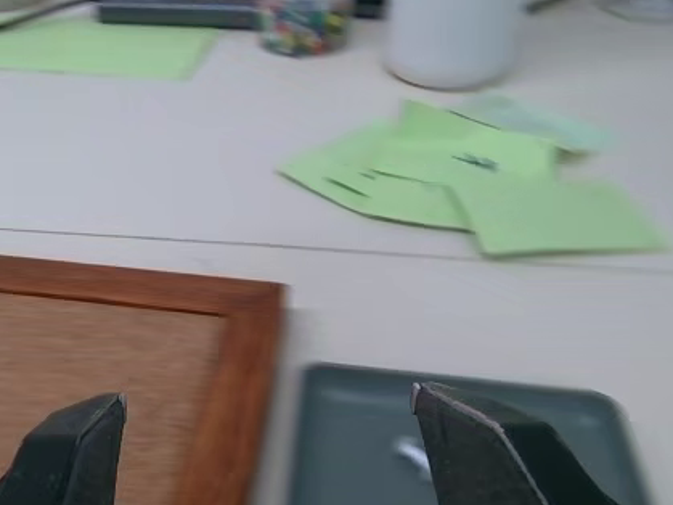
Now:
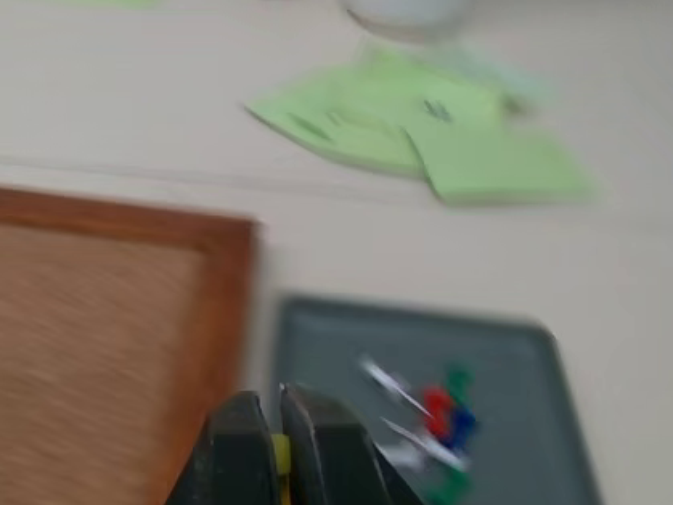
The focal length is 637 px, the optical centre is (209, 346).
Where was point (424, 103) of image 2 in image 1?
[469, 159]
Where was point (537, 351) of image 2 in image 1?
[600, 421]
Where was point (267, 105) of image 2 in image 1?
[302, 168]
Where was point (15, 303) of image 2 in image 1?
[25, 376]
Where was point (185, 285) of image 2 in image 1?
[202, 356]
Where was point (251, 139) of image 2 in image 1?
[284, 202]
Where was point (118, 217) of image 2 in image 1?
[137, 286]
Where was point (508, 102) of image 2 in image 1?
[562, 153]
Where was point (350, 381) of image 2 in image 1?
[381, 461]
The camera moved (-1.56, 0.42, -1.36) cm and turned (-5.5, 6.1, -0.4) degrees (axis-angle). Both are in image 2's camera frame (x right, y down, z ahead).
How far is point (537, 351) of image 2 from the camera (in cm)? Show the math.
Match in image 1: (600, 421)
Lens distortion: small
With the camera's turn undone = (600, 421) rotated by (5.5, -6.1, 0.4) degrees = (510, 359)
Parallax in x = 510 - 537 = -27 px
Pixels from centre = 510 - 209 = 301 px
Depth = (focal length * move right - pixels from centre * move ahead) / parallax = (637 * (-1.56) - 301 * (-1.36)) / (-27) = (-993.72 - (-409.36)) / (-27) = -584.36 / (-27) = 21.6 cm
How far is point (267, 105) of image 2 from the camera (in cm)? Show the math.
Match in image 1: (302, 168)
Lens distortion: small
With the camera's turn undone = (302, 168) rotated by (5.5, -6.1, 0.4) degrees = (237, 103)
Parallax in x = 237 - 267 = -30 px
Pixels from centre = 237 - 209 = 28 px
Depth = (focal length * move right - pixels from centre * move ahead) / parallax = (637 * (-1.56) - 28 * (-1.36)) / (-30) = (-993.72 - (-38.08)) / (-30) = -955.64 / (-30) = 31.9 cm
